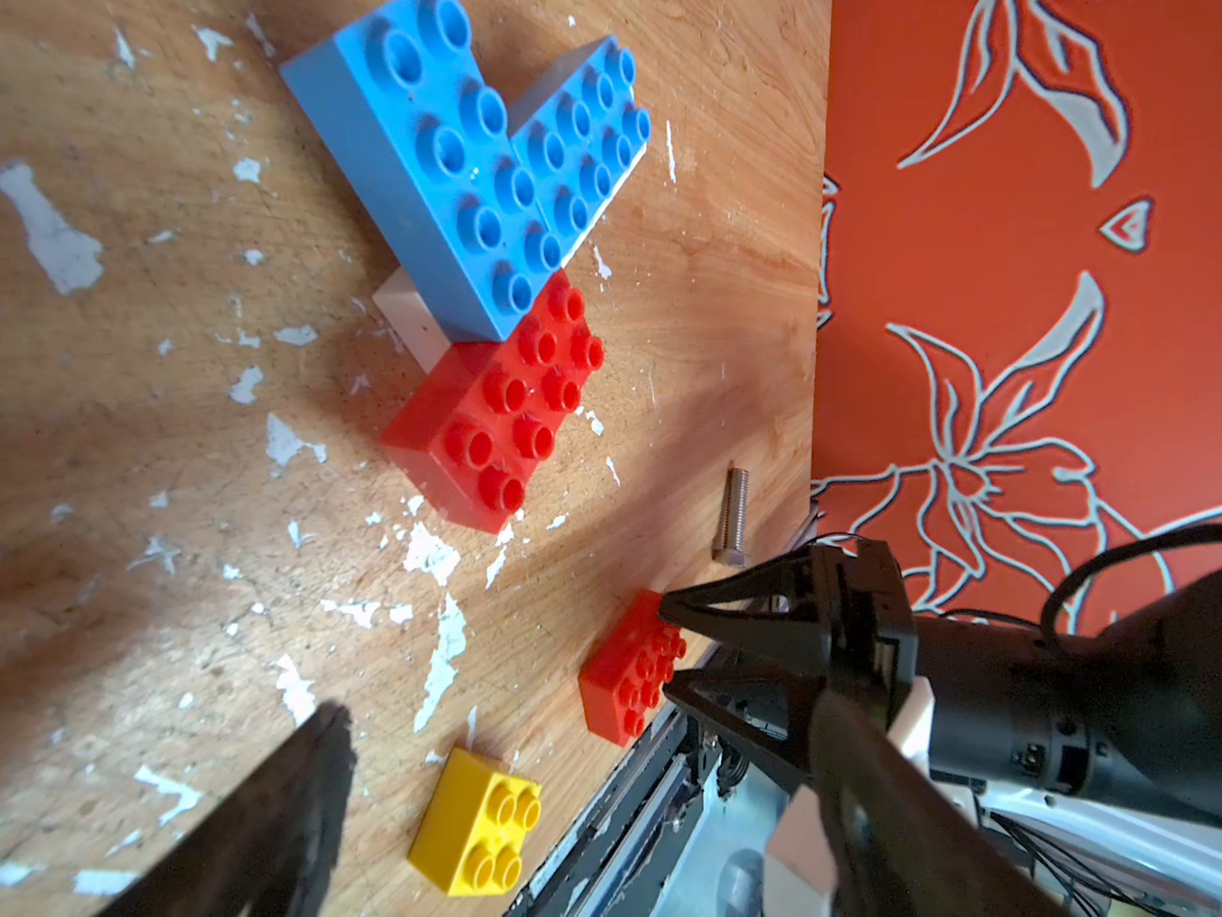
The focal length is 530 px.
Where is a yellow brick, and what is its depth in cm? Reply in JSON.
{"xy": [483, 810], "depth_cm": 16.3}
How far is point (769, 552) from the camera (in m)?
0.483
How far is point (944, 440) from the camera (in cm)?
57.8
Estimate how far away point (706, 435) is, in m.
0.338
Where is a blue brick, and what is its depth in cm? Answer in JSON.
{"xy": [404, 110], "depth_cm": 10.1}
